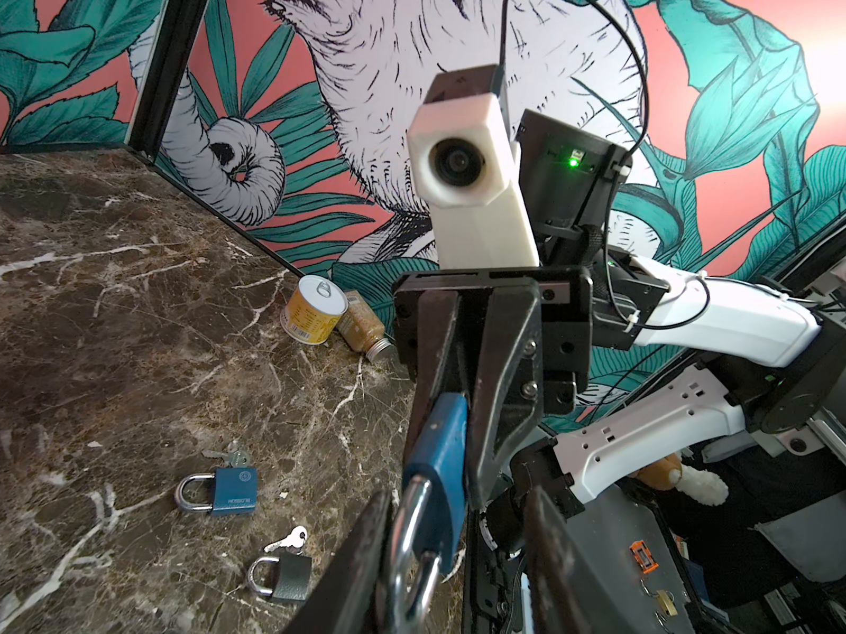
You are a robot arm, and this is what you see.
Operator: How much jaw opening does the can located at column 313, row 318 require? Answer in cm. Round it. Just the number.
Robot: 7
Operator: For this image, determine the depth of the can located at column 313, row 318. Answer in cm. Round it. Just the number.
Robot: 50
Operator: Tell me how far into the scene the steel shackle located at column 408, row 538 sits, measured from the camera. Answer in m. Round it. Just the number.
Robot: 0.08
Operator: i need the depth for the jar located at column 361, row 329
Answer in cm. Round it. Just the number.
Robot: 55
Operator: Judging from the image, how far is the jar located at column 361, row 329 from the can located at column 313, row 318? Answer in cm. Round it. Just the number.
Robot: 8
